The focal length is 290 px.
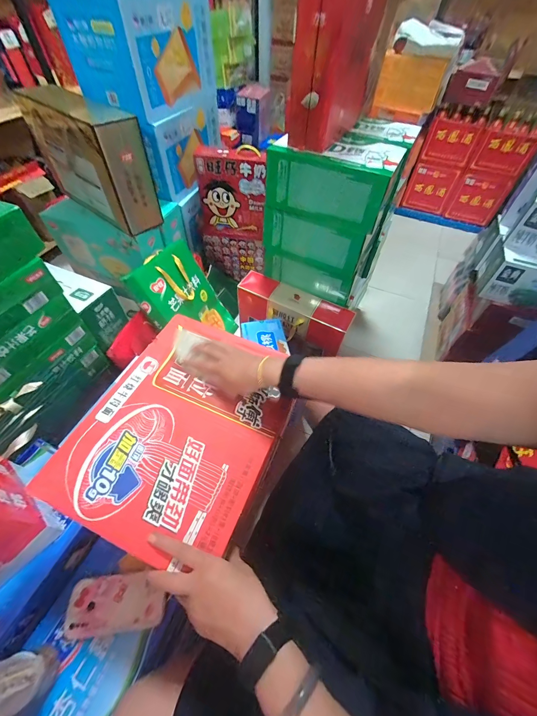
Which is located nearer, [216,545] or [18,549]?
[216,545]

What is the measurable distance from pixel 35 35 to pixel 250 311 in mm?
1627

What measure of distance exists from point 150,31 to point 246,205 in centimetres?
51.6

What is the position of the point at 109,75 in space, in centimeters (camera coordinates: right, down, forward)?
(-44.9, -79.9, 80.8)

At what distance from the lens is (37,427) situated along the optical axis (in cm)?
63.3

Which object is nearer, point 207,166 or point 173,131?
point 173,131

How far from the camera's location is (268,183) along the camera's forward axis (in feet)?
2.749

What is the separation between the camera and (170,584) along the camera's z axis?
0.356 meters

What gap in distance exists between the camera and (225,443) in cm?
46.6

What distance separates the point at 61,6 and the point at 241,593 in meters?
1.322

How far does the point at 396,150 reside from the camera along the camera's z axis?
79.4 cm

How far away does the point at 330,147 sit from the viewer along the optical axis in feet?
2.537

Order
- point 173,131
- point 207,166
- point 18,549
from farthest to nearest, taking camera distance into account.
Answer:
1. point 207,166
2. point 173,131
3. point 18,549

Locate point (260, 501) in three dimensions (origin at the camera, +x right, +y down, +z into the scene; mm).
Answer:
(-16, 290, 579)

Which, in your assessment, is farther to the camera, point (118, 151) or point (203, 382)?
point (118, 151)

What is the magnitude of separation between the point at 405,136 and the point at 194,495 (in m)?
1.083

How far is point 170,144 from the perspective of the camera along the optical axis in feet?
3.153

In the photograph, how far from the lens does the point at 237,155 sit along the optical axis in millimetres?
1042

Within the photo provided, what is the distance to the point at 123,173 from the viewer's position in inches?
31.53

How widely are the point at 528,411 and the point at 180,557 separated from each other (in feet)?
1.380

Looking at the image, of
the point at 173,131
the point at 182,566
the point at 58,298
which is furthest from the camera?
the point at 173,131

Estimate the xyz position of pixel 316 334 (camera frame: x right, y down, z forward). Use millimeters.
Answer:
(179, -89, 1062)

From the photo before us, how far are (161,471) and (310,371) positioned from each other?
0.896ft
